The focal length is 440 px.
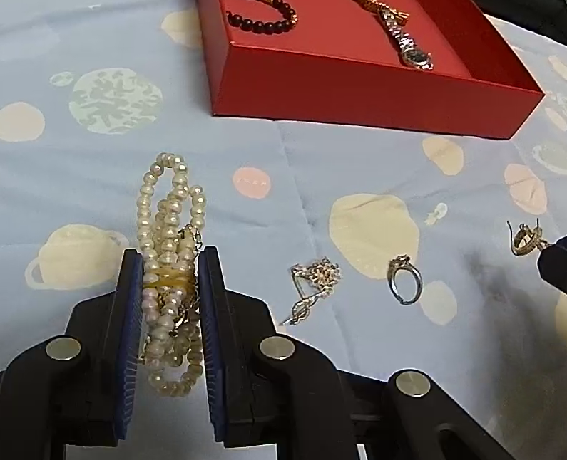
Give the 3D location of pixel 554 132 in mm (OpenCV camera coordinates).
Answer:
(260, -74, 352)

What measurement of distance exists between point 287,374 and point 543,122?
15.27 inches

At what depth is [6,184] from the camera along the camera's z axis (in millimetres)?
175

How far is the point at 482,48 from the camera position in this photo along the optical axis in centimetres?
32.9

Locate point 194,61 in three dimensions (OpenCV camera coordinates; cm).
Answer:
(-5.3, -10.3, 25.3)

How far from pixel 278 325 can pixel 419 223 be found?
0.340ft

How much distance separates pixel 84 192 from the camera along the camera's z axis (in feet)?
0.61

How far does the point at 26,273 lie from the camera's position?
0.16 metres

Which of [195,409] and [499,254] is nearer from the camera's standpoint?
[195,409]

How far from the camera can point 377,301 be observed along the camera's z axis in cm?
20.8

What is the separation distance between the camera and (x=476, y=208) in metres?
0.26

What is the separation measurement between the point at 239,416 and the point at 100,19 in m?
0.27

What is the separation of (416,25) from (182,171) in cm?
32.0

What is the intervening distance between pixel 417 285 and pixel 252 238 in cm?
8.9

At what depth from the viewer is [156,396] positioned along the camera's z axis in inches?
6.11

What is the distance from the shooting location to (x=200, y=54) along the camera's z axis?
25.8 cm

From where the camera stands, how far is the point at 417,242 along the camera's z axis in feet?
0.77

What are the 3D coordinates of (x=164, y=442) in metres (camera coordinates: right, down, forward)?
(-0.039, 0.081, 0.148)

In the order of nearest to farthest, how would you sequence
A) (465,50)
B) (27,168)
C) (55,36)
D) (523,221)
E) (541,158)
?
(27,168)
(55,36)
(523,221)
(541,158)
(465,50)

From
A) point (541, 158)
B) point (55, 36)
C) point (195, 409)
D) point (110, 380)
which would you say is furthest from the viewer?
point (541, 158)

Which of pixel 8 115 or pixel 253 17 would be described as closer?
pixel 8 115

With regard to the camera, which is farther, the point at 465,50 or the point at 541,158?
the point at 465,50

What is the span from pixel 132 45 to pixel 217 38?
66 mm
